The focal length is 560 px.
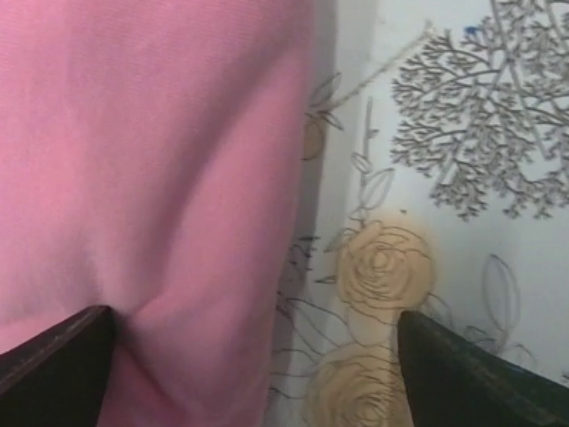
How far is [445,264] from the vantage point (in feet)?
0.49

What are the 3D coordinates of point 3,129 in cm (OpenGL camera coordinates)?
(-6.5, 1.9, -12.7)

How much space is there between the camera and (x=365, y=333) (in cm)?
15.5

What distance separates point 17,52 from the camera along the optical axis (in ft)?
0.40

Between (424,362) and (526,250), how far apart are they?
0.137ft

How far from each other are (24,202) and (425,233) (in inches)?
3.96

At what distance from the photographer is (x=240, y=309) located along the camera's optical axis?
13.6cm

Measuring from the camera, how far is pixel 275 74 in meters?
0.13

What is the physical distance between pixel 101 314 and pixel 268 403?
2.30 inches

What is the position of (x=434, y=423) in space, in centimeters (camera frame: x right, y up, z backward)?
(3.2, -4.5, -11.9)

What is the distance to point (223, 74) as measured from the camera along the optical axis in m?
0.12

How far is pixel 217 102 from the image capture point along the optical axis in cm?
12.7

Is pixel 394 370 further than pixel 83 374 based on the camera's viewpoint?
Yes

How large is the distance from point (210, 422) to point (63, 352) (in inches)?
1.83

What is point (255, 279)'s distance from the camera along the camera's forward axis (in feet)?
0.45

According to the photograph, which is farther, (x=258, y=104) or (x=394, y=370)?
(x=394, y=370)

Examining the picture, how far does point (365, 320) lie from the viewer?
0.507 feet

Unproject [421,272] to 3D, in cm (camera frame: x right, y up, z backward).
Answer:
(3.6, -1.6, -15.0)

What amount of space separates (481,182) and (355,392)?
6.7 cm

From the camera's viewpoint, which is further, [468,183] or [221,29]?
[468,183]

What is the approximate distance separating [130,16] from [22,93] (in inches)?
1.19
